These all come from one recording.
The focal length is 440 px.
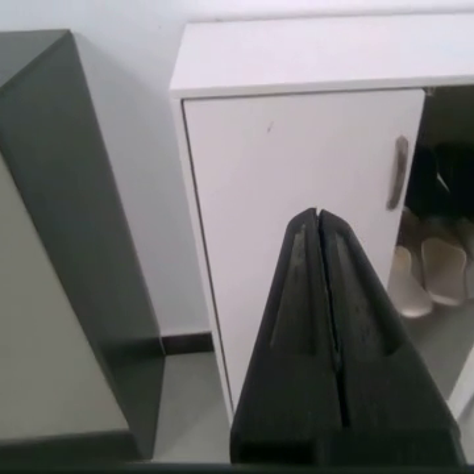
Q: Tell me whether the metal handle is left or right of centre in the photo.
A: right
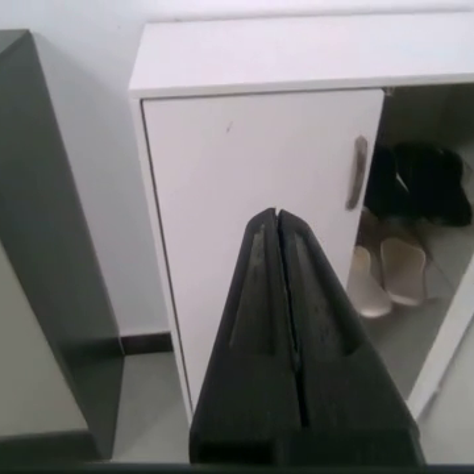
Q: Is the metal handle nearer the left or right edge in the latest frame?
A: right
